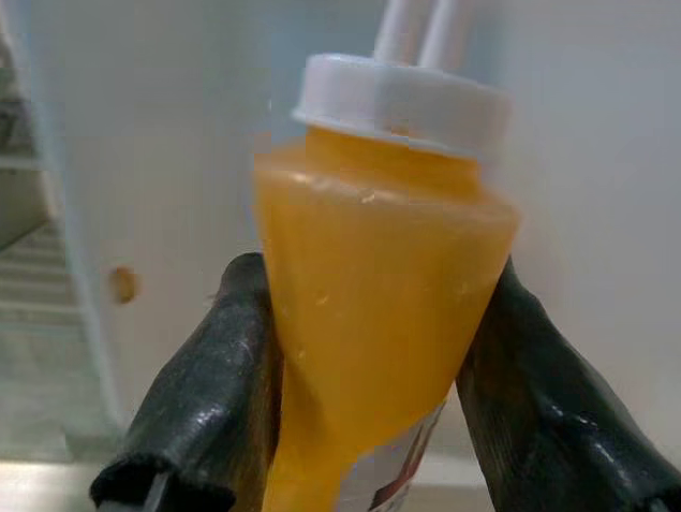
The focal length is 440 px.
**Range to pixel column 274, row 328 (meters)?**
0.07

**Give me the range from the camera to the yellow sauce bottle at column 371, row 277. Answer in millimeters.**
60

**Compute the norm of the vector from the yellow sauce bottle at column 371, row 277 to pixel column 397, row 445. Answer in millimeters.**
38

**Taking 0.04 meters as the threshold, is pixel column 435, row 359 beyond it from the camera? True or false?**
True.

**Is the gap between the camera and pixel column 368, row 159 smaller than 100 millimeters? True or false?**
True.

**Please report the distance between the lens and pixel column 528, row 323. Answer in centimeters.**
7

